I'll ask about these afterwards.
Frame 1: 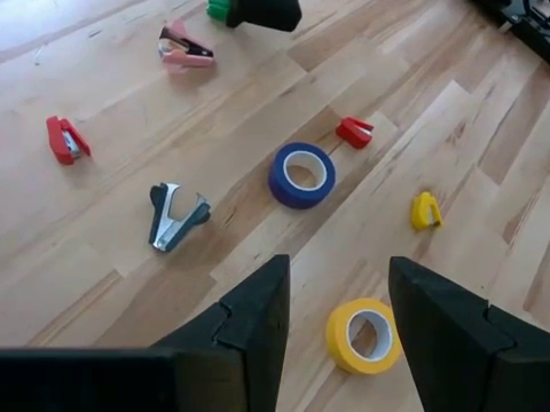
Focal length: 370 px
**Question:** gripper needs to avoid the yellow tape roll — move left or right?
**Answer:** Left.

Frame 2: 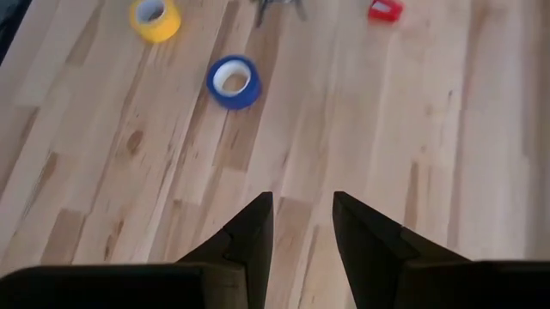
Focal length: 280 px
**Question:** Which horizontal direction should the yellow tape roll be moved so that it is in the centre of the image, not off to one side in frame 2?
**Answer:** Right.

